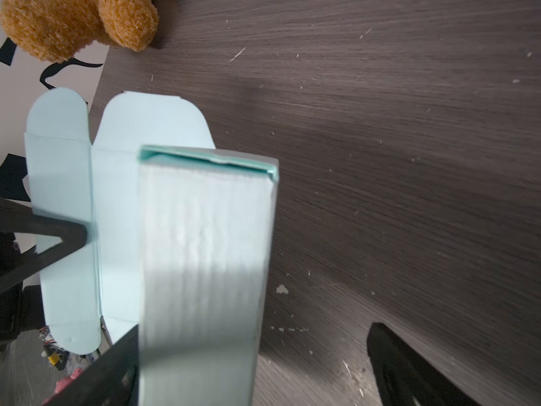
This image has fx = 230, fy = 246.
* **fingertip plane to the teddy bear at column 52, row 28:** 317 millimeters
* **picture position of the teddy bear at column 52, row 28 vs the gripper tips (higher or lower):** higher
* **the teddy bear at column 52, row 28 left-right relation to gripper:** left
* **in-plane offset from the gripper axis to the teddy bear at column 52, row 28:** 276 millimeters to the left / 150 millimeters up
